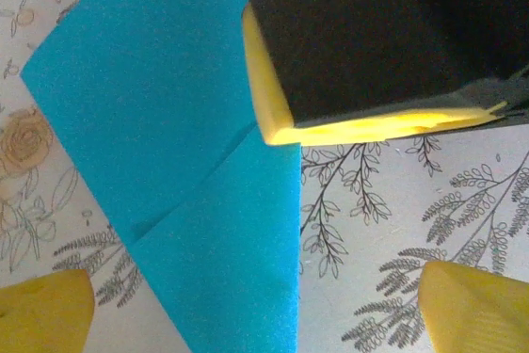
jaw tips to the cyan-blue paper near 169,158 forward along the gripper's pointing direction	2.4 inches
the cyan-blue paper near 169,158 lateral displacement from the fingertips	left by 1.3 inches
